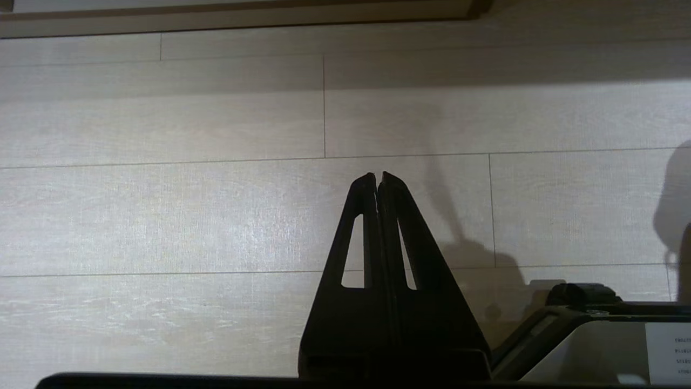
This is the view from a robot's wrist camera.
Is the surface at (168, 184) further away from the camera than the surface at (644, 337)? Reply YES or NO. YES
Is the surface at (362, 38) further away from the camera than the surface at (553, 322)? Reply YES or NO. YES
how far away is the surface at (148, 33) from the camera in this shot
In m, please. 0.660 m
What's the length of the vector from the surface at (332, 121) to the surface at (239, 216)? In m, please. 0.236 m
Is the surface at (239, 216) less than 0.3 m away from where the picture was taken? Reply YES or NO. NO
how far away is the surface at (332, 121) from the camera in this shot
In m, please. 0.634 m
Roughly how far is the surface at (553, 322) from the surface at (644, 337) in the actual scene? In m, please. 0.077 m
